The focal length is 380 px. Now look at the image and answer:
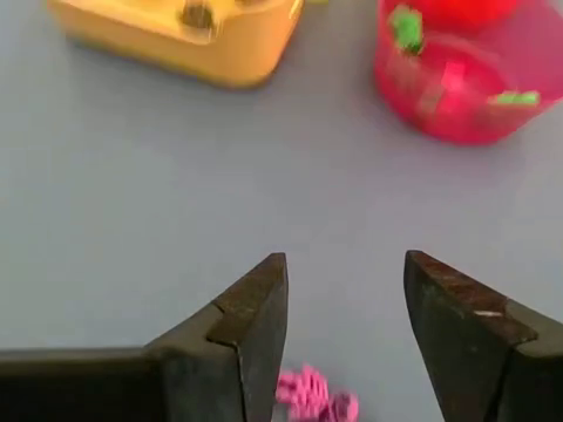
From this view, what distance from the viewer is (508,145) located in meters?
0.224

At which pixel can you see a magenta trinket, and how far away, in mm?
(312, 393), 143 mm

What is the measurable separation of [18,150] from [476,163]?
24.6cm

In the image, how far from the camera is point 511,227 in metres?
0.195

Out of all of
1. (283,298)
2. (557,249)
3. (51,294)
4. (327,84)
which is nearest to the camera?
(283,298)

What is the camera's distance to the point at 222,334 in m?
0.064

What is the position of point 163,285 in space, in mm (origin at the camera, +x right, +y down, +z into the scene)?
(-51, 32, 170)

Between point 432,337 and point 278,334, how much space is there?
36 millimetres

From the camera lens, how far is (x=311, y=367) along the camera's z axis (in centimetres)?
15.6

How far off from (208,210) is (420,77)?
124mm

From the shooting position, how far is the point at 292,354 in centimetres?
15.9

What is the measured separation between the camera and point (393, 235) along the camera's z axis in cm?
18.9

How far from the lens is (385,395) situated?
0.153 meters

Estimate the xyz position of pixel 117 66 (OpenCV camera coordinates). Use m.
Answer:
(-0.096, -0.086, 0.231)

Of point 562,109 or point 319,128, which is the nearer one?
point 319,128

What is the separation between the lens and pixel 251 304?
0.075 meters

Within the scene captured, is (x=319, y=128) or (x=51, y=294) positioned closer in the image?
(x=51, y=294)

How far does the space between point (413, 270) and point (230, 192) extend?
119 millimetres
